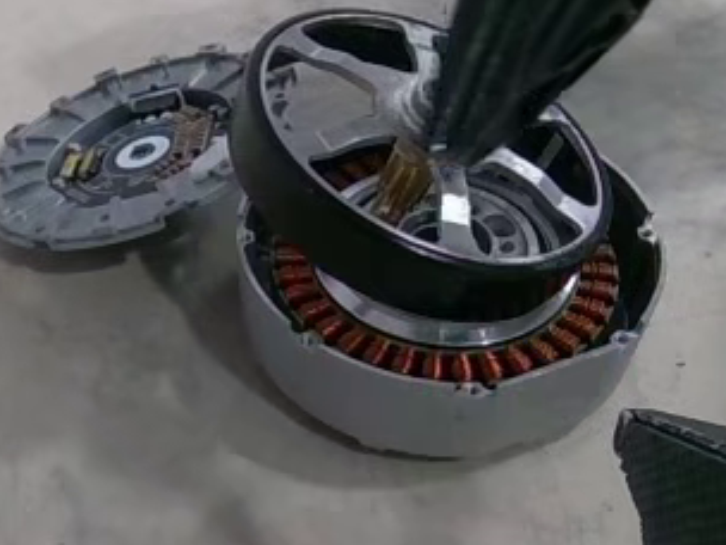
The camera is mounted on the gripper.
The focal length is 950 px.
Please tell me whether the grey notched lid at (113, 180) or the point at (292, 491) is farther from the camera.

the grey notched lid at (113, 180)

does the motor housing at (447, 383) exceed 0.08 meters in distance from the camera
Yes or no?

yes

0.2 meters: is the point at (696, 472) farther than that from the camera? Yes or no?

no

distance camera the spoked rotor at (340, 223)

0.174 meters

